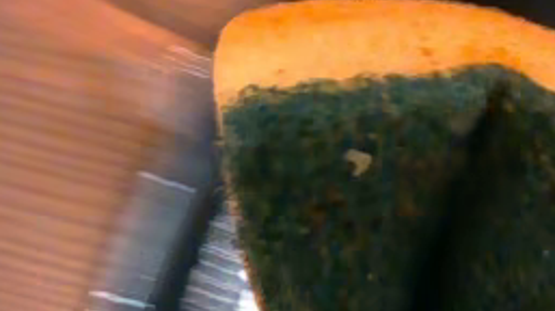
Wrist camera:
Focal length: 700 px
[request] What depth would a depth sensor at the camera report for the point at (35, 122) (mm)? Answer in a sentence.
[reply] The point at (35, 122) has a depth from the camera of 163 mm.
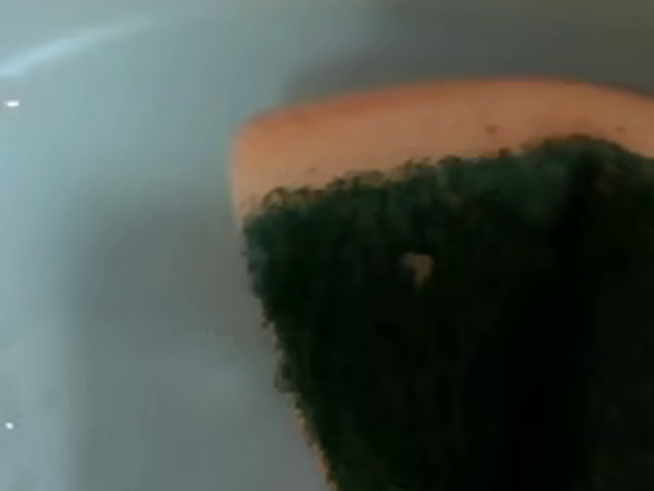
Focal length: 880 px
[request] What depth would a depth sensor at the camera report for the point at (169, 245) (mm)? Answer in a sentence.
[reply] The point at (169, 245) has a depth from the camera of 105 mm.
